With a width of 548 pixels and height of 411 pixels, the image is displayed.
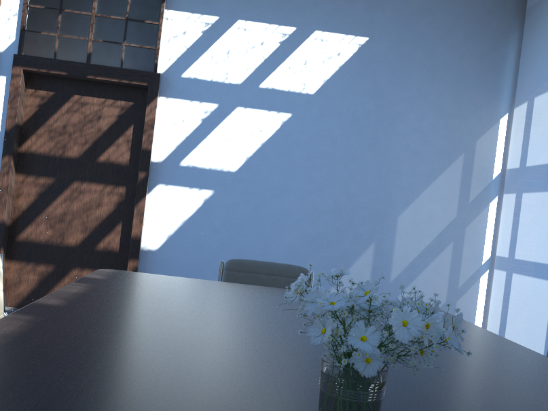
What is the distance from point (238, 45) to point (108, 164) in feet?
5.67

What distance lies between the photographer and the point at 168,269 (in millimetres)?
5895

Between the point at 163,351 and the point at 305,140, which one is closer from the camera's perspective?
the point at 163,351

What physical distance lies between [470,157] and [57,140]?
413cm

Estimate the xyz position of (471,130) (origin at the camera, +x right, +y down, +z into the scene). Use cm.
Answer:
(200, -76, 620)

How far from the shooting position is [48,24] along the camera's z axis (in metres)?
5.76

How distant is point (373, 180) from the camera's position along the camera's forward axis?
6.10 meters

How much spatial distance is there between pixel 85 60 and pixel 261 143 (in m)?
1.88

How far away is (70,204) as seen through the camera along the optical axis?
586 cm

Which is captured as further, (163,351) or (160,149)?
(160,149)

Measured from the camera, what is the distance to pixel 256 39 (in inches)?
236

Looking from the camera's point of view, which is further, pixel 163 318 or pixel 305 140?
pixel 305 140

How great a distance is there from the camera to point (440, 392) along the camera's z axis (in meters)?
1.48

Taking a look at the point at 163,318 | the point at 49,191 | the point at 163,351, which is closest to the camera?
the point at 163,351

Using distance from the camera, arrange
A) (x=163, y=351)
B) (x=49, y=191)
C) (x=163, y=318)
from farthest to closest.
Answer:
(x=49, y=191)
(x=163, y=318)
(x=163, y=351)

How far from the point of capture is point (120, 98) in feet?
19.4

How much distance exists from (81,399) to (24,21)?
17.9ft

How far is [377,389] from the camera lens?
3.41 ft

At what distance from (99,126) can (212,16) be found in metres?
1.55

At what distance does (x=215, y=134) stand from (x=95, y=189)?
1308 millimetres

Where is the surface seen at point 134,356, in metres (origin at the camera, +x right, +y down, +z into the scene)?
(-0.34, 0.37, 1.46)

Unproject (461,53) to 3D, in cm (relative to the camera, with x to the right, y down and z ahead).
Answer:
(189, -153, 619)

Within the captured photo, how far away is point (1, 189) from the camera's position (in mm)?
5662
